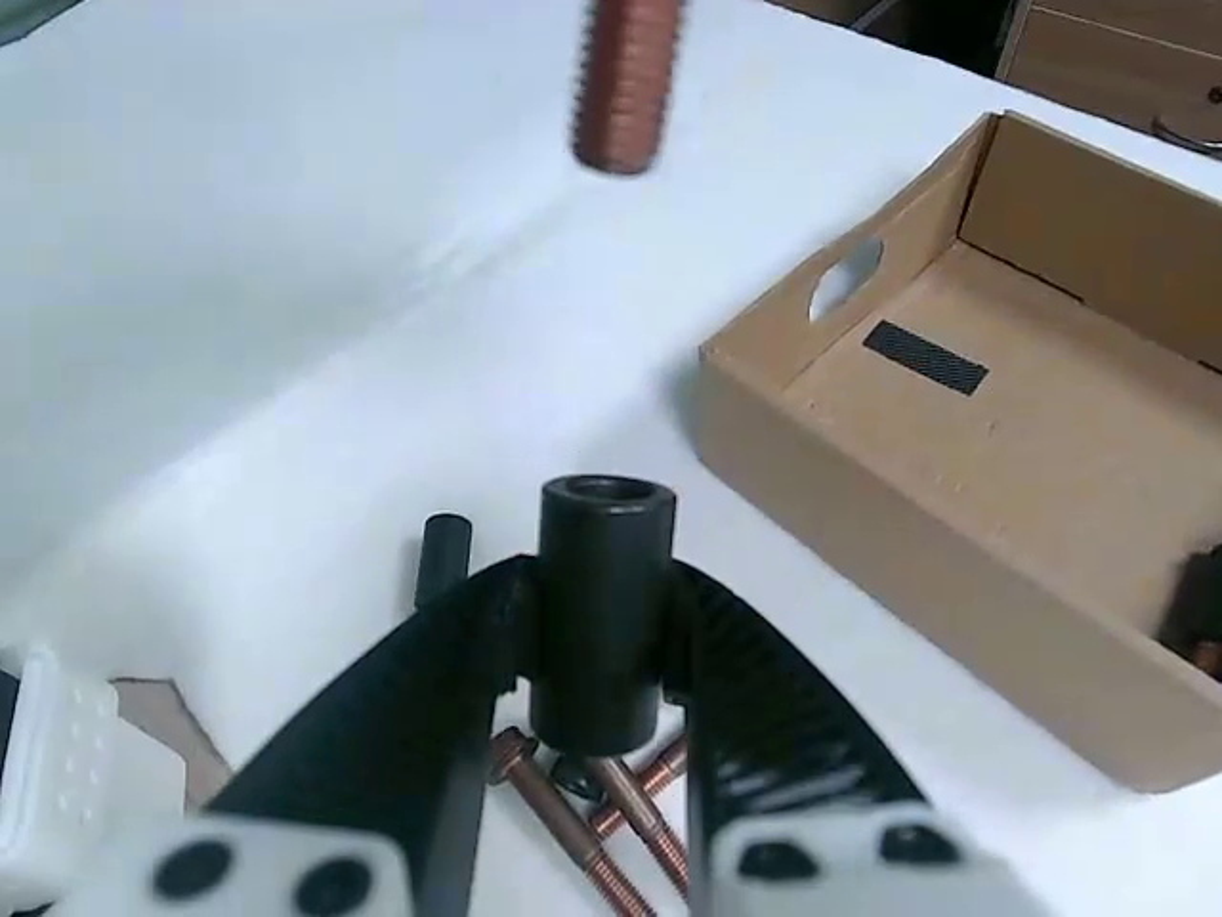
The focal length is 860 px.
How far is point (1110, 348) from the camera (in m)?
0.355
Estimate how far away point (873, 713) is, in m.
0.275
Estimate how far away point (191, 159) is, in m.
0.450
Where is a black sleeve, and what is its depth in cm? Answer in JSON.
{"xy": [608, 606], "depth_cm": 12.6}
